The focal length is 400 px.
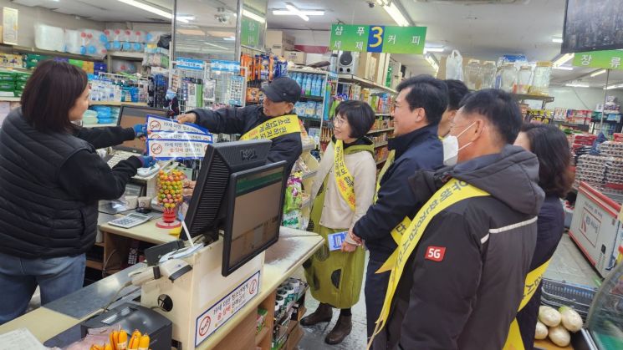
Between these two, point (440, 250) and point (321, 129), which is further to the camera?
point (321, 129)

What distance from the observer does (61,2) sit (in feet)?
32.3

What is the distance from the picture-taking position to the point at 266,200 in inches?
60.6

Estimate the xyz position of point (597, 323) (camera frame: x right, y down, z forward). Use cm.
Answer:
(172, 89, 239)

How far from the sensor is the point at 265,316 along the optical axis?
2.17 meters

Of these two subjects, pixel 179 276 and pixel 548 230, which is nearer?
pixel 179 276

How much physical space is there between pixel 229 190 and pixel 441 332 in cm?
84

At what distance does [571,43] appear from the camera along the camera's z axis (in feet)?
13.1

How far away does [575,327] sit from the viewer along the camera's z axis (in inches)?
97.1

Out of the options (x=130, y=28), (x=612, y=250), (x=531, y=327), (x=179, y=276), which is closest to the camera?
(x=179, y=276)

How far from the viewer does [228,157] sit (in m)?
1.36

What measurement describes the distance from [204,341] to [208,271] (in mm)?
266

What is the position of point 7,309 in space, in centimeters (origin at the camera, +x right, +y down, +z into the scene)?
(-143, 63, 187)

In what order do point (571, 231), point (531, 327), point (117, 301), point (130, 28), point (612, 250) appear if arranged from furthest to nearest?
point (130, 28) > point (571, 231) > point (612, 250) > point (531, 327) > point (117, 301)

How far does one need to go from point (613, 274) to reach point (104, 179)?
9.26ft

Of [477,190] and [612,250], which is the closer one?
[477,190]

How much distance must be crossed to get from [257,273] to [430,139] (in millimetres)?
1195

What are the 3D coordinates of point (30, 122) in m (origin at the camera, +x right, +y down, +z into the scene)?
(-1.24, -0.23, 1.77)

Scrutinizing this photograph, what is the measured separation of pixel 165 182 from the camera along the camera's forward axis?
2490 millimetres

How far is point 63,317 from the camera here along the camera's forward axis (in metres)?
1.55

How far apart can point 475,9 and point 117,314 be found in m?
8.94

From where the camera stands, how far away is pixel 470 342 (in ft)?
4.70

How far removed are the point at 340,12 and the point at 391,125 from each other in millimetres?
3028
